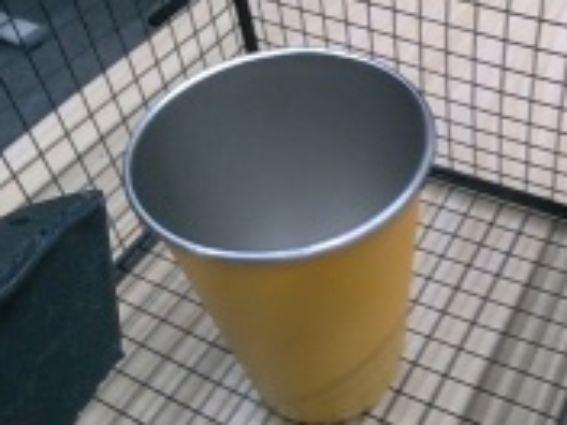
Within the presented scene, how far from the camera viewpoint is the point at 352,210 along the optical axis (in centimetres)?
25.3

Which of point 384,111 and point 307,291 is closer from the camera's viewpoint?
point 307,291

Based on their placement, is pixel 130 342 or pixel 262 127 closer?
pixel 262 127

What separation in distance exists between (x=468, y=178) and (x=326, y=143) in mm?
114

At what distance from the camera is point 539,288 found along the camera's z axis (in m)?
0.29

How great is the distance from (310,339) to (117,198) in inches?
7.63

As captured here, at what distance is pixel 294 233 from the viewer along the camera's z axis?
10.42 inches

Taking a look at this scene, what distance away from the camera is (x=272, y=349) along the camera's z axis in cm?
21.0

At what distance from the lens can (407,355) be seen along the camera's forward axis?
278 millimetres

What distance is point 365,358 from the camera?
8.85 inches

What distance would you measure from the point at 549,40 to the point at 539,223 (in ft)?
0.50

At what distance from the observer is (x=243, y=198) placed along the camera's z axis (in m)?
0.25

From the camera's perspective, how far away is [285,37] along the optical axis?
450 millimetres

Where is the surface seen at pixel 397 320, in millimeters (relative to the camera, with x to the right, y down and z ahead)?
(37, 35, 226)

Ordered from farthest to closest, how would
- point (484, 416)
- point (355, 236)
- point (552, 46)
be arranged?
1. point (552, 46)
2. point (484, 416)
3. point (355, 236)

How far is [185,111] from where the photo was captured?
8.71 inches

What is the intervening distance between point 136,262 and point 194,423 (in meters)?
0.09

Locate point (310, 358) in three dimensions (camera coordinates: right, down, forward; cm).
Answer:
(0.9, 4.4, 21.4)

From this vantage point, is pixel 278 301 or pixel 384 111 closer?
pixel 278 301

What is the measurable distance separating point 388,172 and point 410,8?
0.864ft

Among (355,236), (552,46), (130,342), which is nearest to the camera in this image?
(355,236)

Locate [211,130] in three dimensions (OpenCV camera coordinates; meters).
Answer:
(-0.022, -0.027, 0.230)
